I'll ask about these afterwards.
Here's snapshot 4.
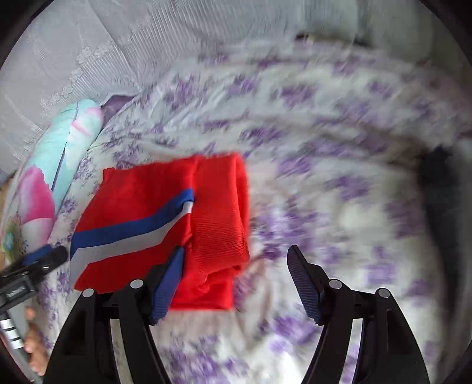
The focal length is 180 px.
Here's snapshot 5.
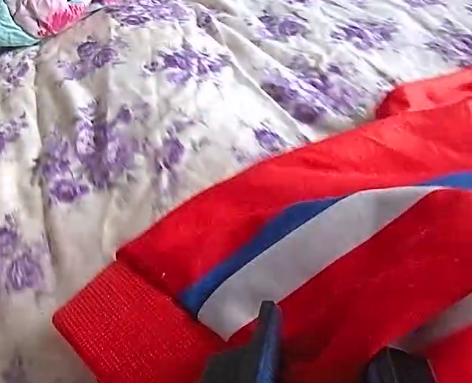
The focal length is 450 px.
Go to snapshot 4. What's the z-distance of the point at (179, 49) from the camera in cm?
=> The point at (179, 49) sits about 23 cm away.
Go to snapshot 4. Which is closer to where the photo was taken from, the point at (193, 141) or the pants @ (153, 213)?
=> the pants @ (153, 213)
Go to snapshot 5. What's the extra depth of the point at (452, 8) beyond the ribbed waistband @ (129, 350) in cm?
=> Depth difference is 23 cm.
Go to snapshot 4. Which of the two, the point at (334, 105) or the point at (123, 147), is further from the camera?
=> The point at (123, 147) is more distant.
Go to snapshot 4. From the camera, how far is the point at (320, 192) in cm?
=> Approximately 18 cm.
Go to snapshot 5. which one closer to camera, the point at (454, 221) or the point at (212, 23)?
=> Should be the point at (454, 221).
